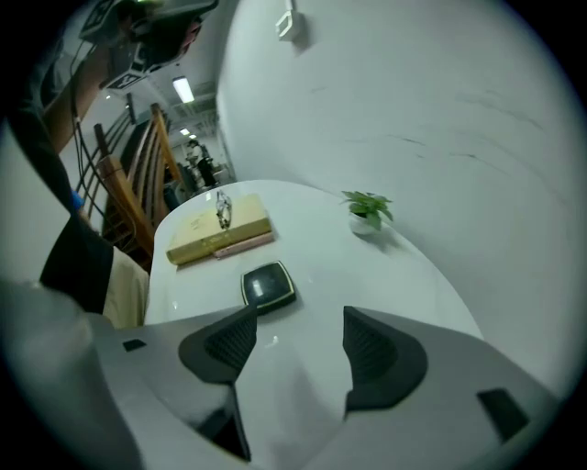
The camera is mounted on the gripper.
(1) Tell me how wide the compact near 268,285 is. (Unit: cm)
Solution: It's about 6.7 cm across.
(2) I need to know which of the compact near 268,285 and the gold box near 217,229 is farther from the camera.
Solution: It's the gold box.
